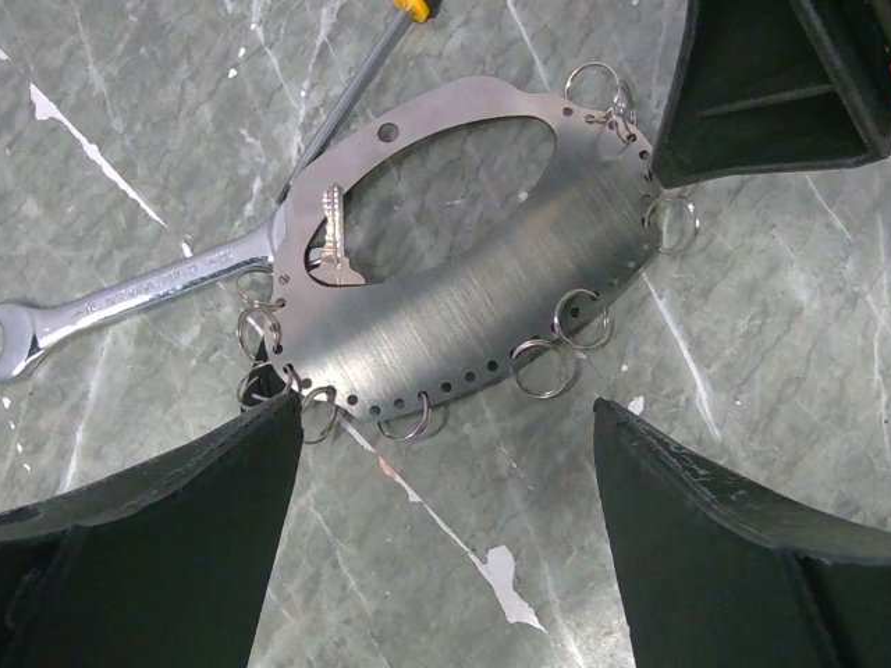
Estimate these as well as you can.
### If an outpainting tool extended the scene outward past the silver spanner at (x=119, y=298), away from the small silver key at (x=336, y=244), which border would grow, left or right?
Left.

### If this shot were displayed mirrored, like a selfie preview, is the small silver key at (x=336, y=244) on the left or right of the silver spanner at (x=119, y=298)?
Left.

